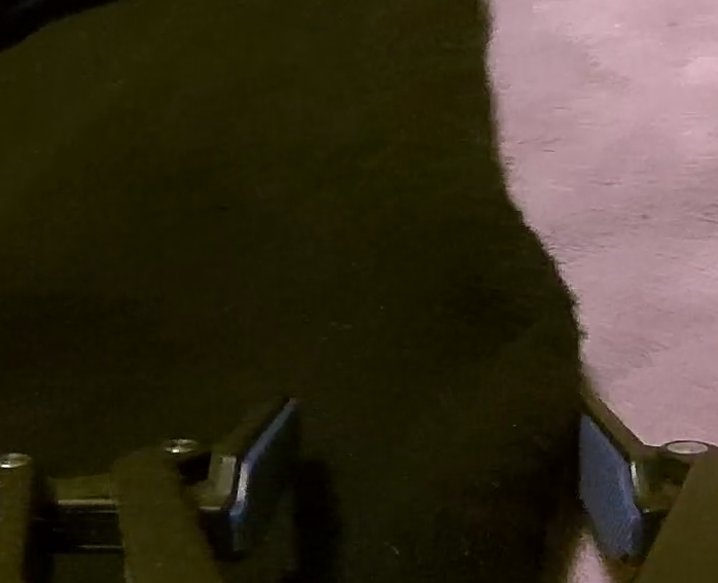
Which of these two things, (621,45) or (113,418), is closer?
(113,418)

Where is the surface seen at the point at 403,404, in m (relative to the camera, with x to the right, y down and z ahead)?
(0.008, 0.021, 0.144)

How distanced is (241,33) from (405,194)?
140 millimetres

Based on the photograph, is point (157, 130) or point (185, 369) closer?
point (185, 369)

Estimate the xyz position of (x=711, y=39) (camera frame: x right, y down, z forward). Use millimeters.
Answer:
(100, -71, 195)

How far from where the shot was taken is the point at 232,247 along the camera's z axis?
0.192m

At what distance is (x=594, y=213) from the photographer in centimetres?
17.6

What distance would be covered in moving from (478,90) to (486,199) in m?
0.052

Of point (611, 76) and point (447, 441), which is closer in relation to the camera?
point (447, 441)

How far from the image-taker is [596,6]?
22.0 centimetres

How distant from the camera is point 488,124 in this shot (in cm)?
19.9

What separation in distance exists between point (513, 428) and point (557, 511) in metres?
0.017

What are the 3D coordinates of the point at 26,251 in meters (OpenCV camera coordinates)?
(-0.106, -0.011, 0.228)

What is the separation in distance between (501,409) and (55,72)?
0.919 ft

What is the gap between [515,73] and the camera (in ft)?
0.704

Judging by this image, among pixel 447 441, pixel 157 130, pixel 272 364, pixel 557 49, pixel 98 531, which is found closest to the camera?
pixel 98 531

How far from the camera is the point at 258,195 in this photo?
8.25 inches

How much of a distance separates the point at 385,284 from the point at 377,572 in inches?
2.46

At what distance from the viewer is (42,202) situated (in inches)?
9.46

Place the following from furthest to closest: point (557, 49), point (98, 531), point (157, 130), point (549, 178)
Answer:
point (157, 130) > point (557, 49) > point (549, 178) > point (98, 531)

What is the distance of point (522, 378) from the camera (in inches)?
5.43

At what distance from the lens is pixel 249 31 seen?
28.0 cm
